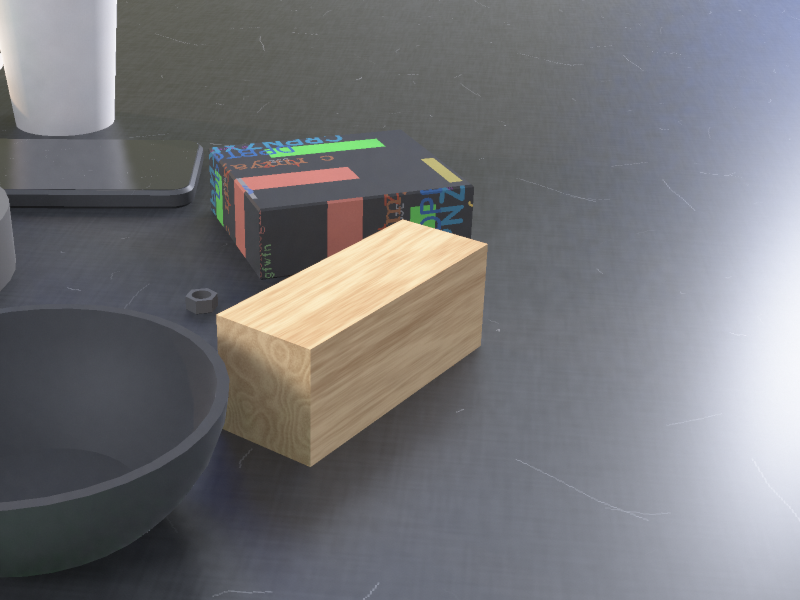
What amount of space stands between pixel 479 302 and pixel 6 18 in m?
0.296

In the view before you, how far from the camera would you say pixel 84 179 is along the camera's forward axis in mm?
500

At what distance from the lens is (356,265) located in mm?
360

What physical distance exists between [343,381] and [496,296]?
0.375ft

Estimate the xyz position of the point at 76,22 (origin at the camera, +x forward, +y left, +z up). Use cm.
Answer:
(55.1, 14.9, 12.8)

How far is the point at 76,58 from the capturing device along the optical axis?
0.560 metres

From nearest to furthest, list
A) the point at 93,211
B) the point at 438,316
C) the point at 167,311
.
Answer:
1. the point at 438,316
2. the point at 167,311
3. the point at 93,211

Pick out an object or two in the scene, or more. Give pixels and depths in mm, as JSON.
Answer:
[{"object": "nut", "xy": [201, 301], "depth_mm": 407}]

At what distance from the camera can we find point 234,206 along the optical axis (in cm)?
45.5

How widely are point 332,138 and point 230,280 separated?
0.093 metres

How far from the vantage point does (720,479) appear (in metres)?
0.328

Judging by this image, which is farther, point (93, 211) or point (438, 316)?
point (93, 211)

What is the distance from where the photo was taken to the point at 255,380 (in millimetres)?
328

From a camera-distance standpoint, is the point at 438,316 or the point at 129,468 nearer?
the point at 129,468

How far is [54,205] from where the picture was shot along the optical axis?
48.9cm

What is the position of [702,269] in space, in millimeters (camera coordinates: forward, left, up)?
(456, -116, 12)

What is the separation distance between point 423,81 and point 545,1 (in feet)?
0.829

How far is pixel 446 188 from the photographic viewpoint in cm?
44.9
